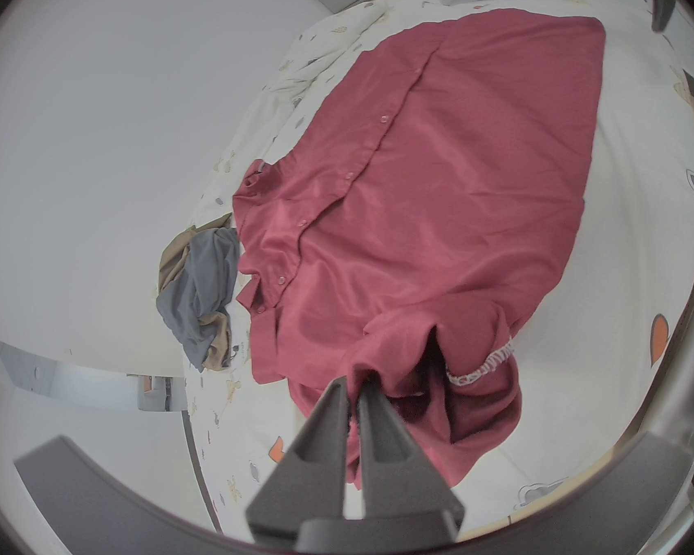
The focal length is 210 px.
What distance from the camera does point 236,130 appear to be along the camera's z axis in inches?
33.66

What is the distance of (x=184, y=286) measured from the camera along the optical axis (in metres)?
0.424

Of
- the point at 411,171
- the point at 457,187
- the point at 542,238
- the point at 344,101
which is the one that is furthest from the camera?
the point at 344,101

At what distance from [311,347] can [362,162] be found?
8.98 inches

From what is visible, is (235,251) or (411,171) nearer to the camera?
(411,171)

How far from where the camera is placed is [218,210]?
0.736 metres

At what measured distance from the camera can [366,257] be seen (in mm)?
198

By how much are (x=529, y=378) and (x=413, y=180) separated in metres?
0.196

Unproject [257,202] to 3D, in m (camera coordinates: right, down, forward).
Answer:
(-0.181, -0.150, 0.393)

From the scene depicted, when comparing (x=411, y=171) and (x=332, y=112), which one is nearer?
(x=411, y=171)

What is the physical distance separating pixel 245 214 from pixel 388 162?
0.297 m

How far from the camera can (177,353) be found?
1.462 m

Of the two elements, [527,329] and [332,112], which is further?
[332,112]

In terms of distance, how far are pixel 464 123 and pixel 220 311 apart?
0.577 m

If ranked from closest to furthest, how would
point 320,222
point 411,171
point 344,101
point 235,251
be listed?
point 411,171, point 320,222, point 344,101, point 235,251

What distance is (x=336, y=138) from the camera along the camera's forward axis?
295 mm

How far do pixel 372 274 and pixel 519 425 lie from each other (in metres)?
0.167

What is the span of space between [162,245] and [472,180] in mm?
1425

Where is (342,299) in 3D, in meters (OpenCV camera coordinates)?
(-0.004, 0.021, 0.203)

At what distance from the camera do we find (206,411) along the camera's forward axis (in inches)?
19.43

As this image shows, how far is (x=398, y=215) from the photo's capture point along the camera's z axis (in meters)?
0.196

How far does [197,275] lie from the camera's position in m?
0.416

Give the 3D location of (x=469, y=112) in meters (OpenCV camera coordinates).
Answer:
(0.124, -0.167, 0.160)
